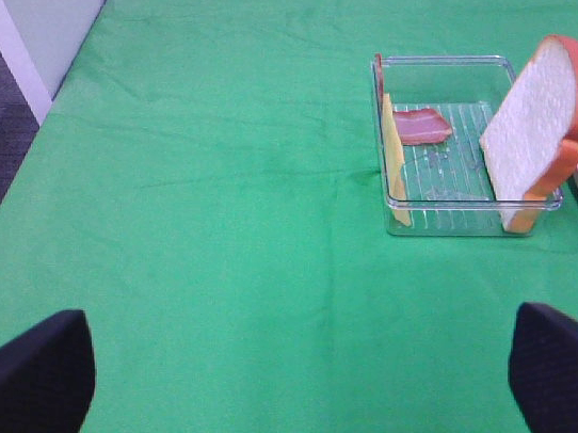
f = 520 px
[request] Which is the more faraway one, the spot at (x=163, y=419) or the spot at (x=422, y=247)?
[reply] The spot at (x=422, y=247) lies farther out.
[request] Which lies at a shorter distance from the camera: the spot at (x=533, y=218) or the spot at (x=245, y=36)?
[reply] The spot at (x=533, y=218), it seems.
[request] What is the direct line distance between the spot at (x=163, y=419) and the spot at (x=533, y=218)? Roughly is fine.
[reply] ~31 cm
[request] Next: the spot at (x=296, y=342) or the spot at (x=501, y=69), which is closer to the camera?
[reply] The spot at (x=296, y=342) is closer to the camera.
